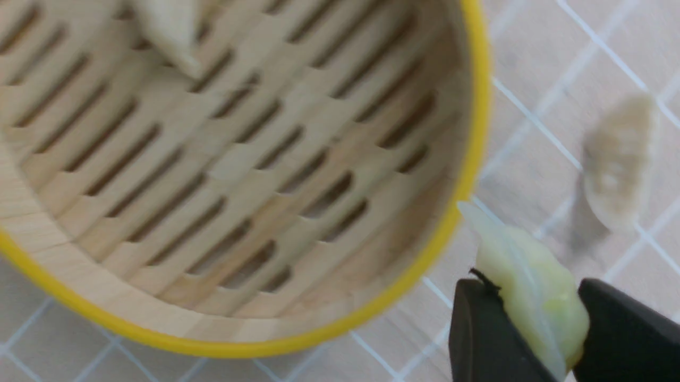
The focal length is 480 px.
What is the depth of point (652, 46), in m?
0.230
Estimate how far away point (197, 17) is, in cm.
20.6
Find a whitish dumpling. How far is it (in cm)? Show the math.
Location: (622, 144)
Edges: (608, 228), (629, 98)
Size in the image = √((629 - 608)² + (228 - 98)²) = 132 px
Actual size ≈ 6.5 cm
Distance = focal length × actual size / size in the image = 480 × 6.5 / 132 = 23.6 cm
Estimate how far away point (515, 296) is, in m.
0.101
